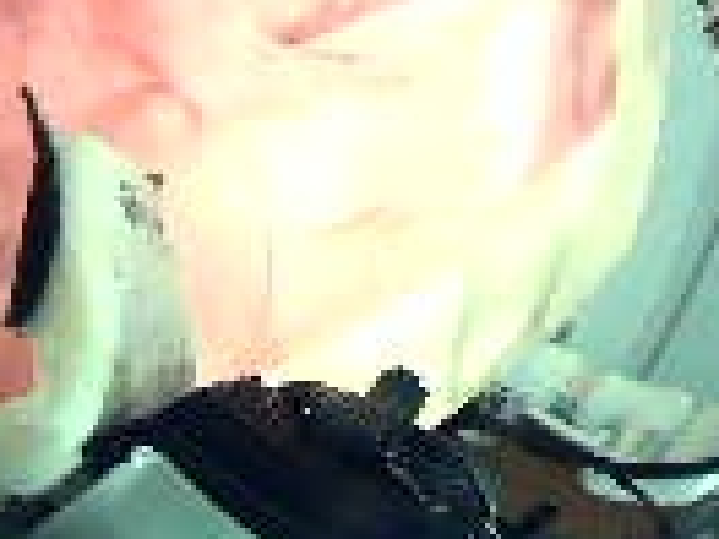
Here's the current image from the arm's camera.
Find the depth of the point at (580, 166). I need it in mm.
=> about 465 millimetres
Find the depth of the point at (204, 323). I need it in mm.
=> about 226 millimetres
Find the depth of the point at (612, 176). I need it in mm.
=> about 570 millimetres
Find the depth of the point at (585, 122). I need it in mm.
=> about 420 millimetres
